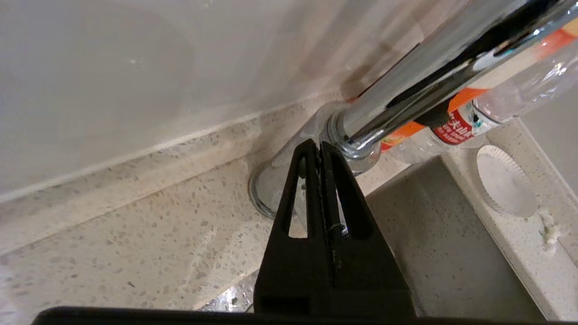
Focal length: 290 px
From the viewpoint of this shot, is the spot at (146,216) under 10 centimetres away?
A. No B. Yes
A
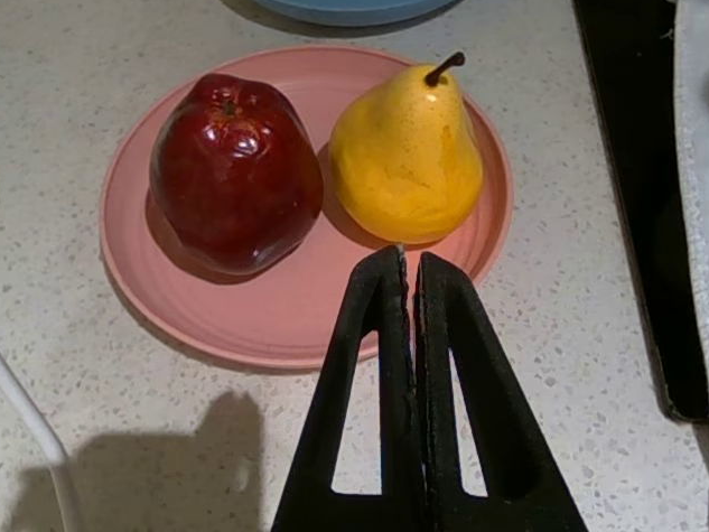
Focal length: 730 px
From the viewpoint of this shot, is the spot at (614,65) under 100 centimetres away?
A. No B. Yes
B
